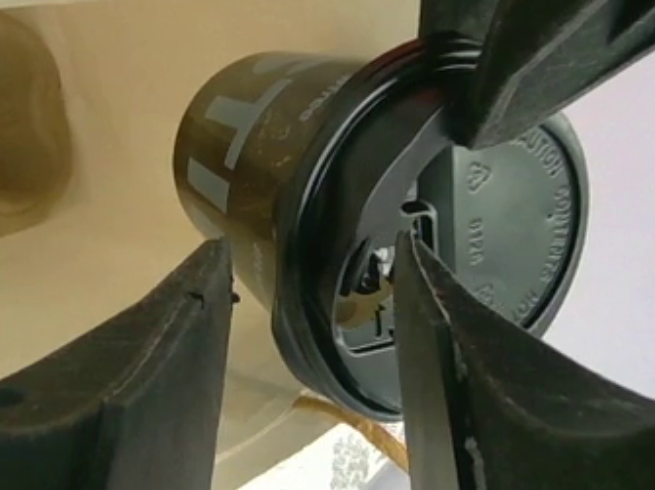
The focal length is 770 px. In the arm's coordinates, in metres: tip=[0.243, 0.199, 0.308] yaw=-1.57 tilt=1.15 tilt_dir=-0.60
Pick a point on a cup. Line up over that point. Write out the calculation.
Cup: pixel (251, 139)
Where the gripper would land: (297, 252)
Offset right in the image ~ 0.012 m, after correcting for the viewing angle (in raw pixels, the point is left of the landing spot)
Offset up in the image ~ 0.022 m
Image right, in the arm's axes = (cos(yaw), sin(yaw)) = (cos(-1.57), sin(-1.57)) = (0.001, -1.000)
Image up, in the arm's axes = (-sin(yaw), cos(yaw)) = (1.000, 0.001)
Move = offset right * image right + offset up * image up = 0.012 * (0.001, -1.000) + 0.022 * (1.000, 0.001) = (0.022, -0.012) m
New position = tip + move = (0.243, 0.199) + (0.022, -0.012) = (0.265, 0.187) m
Length of the move = sqrt(0.022**2 + (-0.012)**2) = 0.025 m
Already lined up (within 0.02 m)? 0.025 >= 0.02, so no
